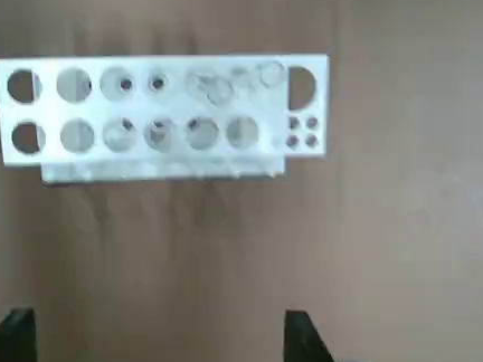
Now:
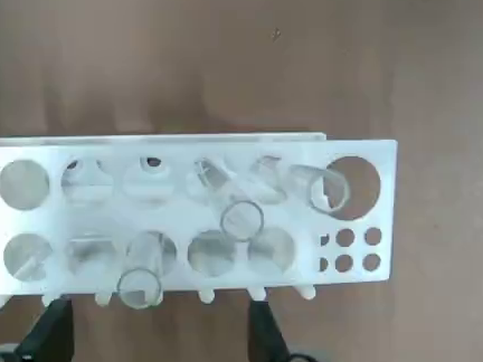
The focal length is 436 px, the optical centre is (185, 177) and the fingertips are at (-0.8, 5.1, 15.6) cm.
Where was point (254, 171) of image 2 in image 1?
[230, 79]
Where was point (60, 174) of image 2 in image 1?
[99, 79]
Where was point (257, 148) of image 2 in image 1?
[232, 62]
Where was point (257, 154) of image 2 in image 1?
[232, 67]
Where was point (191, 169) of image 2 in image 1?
[188, 76]
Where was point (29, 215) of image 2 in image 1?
[77, 106]
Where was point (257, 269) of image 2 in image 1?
[233, 145]
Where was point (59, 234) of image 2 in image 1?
[98, 119]
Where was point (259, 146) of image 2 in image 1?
[233, 61]
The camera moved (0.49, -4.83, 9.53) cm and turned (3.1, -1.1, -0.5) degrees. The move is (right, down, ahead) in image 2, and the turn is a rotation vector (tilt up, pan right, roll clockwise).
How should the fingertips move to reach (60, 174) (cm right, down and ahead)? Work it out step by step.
Match in image 1: (99, 79)
Lens distortion: small
With the camera's turn undone = (99, 79) rotated by (-3.1, 1.1, 0.5) degrees = (109, 103)
Shift in y = 103 − 174 = -71 px
Pixels from centre = 103 − 177 = -74 px
Depth = (focal length × move down − pixels from centre × move ahead) ÷ shift = (436 × (-4.83) − (-74) × 9.53) ÷ (-71) = (-2105.88 − (-705.22)) ÷ (-71) = -1400.66 ÷ (-71) = 19.7 cm
Right of the camera = (x − centre x) × depth ÷ focal length = (60 − 185) × 19.7 ÷ 436 = -5.6 cm
Down from the camera = (y − centre y) × depth ÷ focal length = (174 − 177) × 19.7 ÷ 436 = -0.1 cm
Offset = (right, down, depth) − fingertips = (-5.6, -0.1, 19.7) − (-0.8, 5.1, 15.6) = (-4.8, -5.2, 4.1) cm
Between the fingers? no
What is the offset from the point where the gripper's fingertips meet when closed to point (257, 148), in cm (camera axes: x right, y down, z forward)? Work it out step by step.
Match in image 1: (232, 62)
Lens distortion: small
With the camera's turn undone = (232, 62) rotated by (-3.1, 1.1, 0.5) degrees = (241, 87)
Shift in y = 87 − 148 = -61 px
Pixels from centre = 87 − 177 = -90 px
Depth = (focal length × move down − pixels from centre × move ahead) ÷ shift = (436 × (-4.83) − (-90) × 9.53) ÷ (-61) = (-2105.88 − (-857.7)) ÷ (-61) = -1248.18 ÷ (-61) = 20.5 cm
Right of the camera = (x − centre x) × depth ÷ focal length = (257 − 185) × 20.5 ÷ 436 = 3.4 cm
Down from the camera = (y − centre y) × depth ÷ focal length = (148 − 177) × 20.5 ÷ 436 = -1.4 cm
Offset = (right, down, depth) − fingertips = (3.4, -1.4, 20.5) − (-0.8, 5.1, 15.6) = (4.2, -6.5, 4.9) cm
Between the fingers? no
